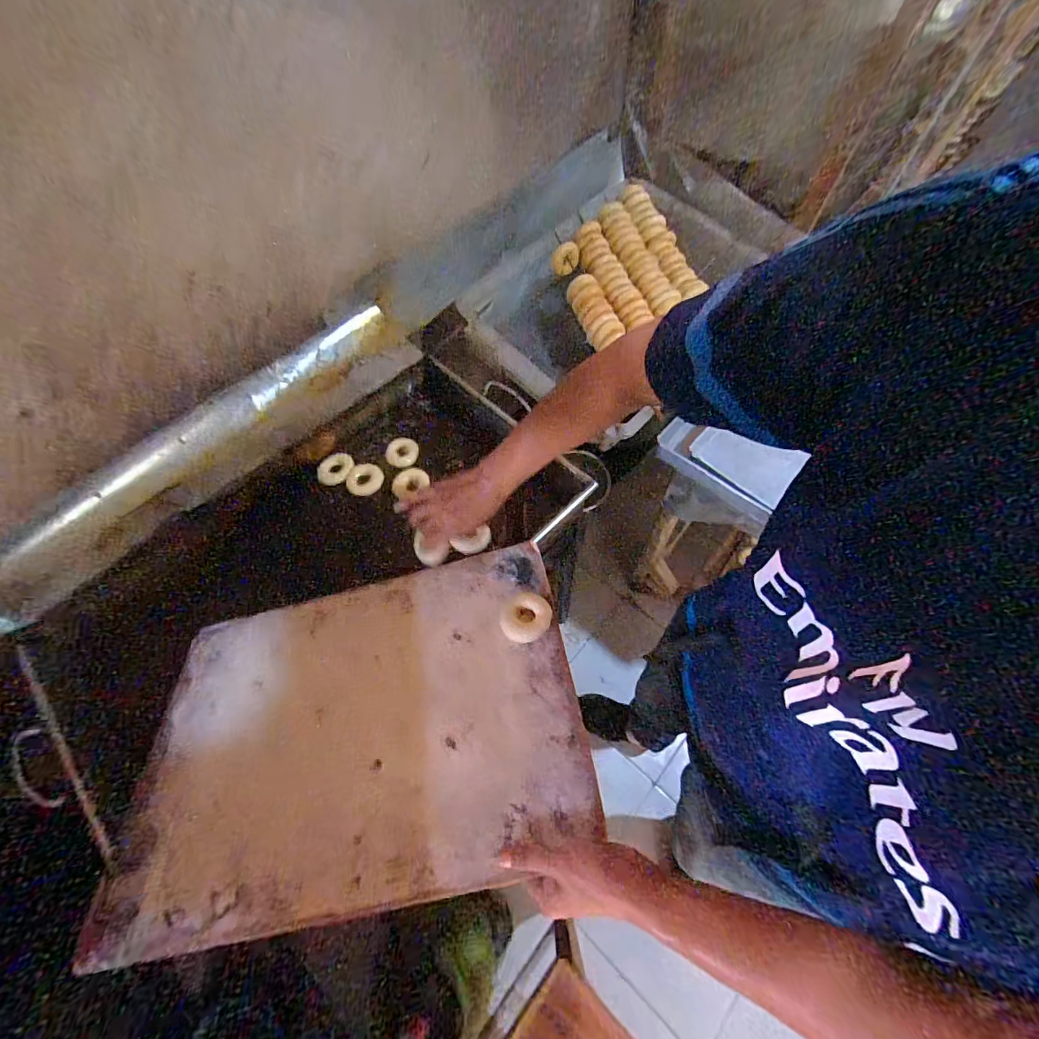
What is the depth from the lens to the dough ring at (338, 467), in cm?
91.7
